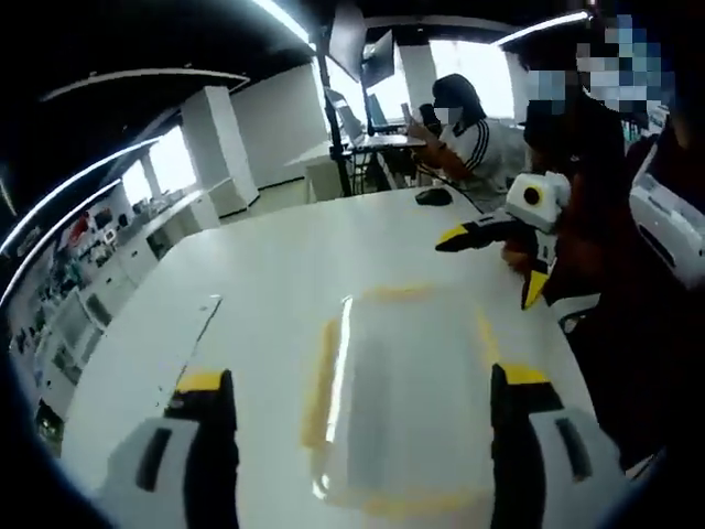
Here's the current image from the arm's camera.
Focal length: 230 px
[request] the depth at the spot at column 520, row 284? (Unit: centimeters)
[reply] about 30.5cm
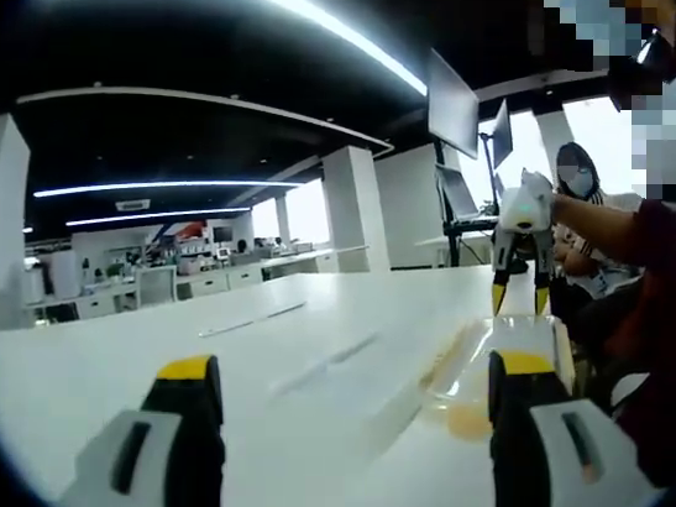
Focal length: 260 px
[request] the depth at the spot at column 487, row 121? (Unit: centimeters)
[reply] about 370.4cm
